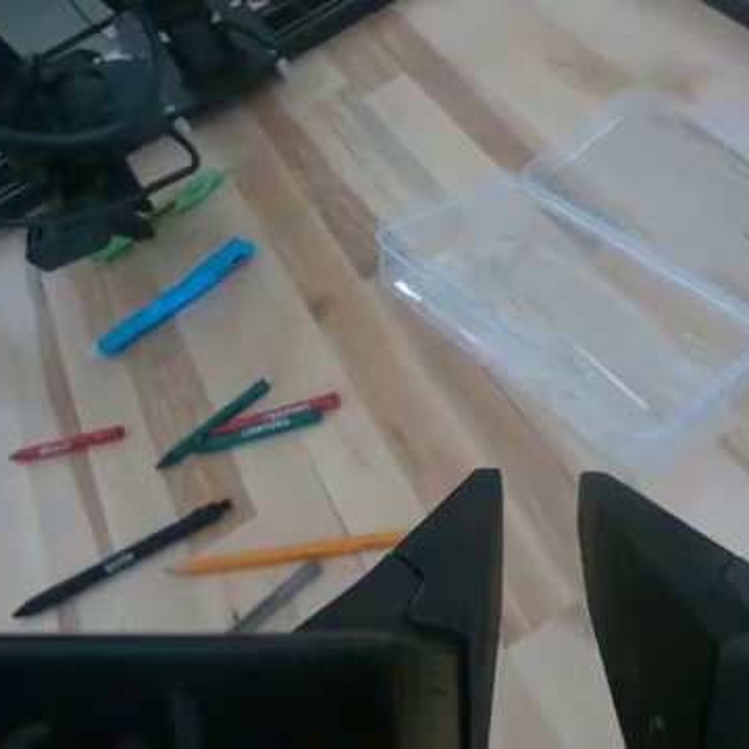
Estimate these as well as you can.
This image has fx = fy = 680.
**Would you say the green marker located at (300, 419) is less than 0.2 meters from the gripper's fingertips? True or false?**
false

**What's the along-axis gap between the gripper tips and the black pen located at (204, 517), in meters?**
Estimated 0.257 meters.

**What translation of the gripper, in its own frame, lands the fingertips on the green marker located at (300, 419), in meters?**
The gripper should go 0.123 meters to the left, 0.118 meters down and 0.296 meters forward.

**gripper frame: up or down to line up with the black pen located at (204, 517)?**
In the tool frame, the vertical direction toward the black pen located at (204, 517) is down.

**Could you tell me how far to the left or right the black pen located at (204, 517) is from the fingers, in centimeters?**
17.6 centimeters to the left, roughly.

